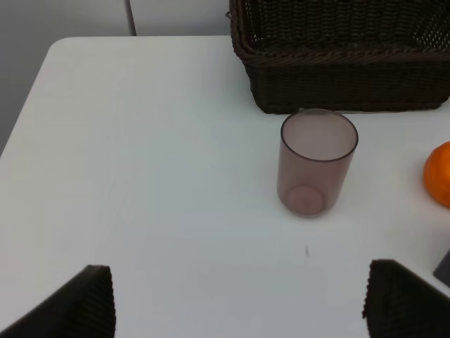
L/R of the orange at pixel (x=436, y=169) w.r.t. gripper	right
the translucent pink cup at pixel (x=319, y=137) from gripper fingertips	30.1 cm
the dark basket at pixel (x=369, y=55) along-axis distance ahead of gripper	36.1 cm
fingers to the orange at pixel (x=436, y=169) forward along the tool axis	29.7 cm
